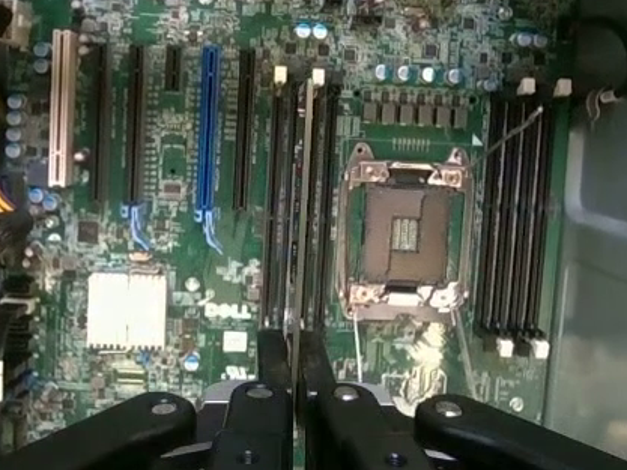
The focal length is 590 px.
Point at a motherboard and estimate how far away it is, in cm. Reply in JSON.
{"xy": [247, 155], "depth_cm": 32.9}
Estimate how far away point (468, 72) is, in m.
0.335
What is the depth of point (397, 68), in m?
0.332
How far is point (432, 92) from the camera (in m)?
0.336
